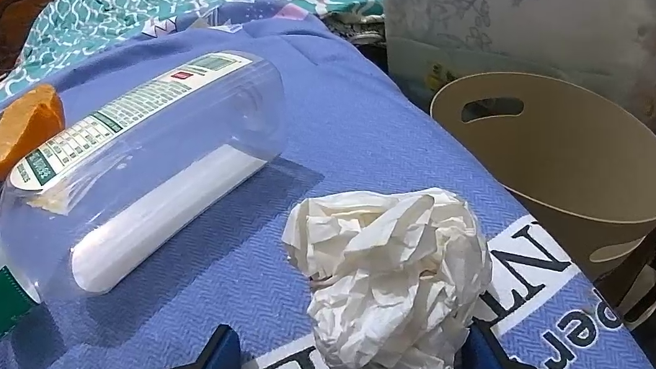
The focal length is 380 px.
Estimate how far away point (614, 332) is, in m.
0.115
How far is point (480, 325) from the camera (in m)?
0.107
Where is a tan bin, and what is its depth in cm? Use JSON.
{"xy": [568, 175], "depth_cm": 34.7}
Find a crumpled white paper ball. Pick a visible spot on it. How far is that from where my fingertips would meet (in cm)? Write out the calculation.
Where the fingertips would meet: at (353, 344), depth ≈ 12.9 cm
Crumpled white paper ball: at (394, 287), depth ≈ 9.8 cm
Ahead = object depth − fingertip depth = 9.8 − 12.9 = -3.1 cm
Right of the fingertips ≈ 1.0 cm
Down from the fingertips ≈ -2.4 cm
Distance = √(ahead² + right² + down²) = √((-3.1)² + 1.0² + (-2.4)²) = 4.0 cm
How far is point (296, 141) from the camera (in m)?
0.218
